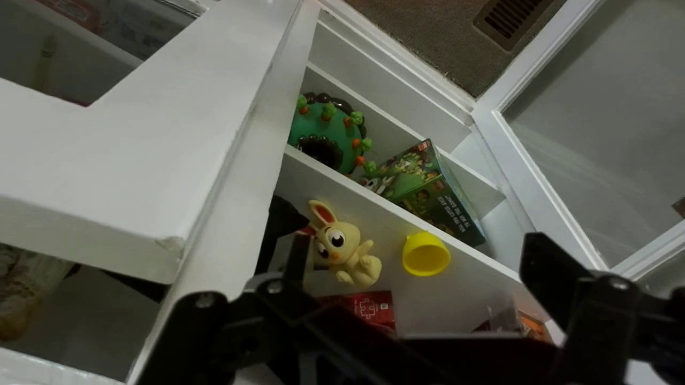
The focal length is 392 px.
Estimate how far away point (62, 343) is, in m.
0.467
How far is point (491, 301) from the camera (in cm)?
59.0
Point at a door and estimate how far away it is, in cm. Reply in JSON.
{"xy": [133, 138], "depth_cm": 17.0}
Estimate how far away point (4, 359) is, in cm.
16.0
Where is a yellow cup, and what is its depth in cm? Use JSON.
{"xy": [427, 254], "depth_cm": 50.2}
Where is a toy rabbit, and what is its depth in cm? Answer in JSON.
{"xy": [345, 249], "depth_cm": 47.2}
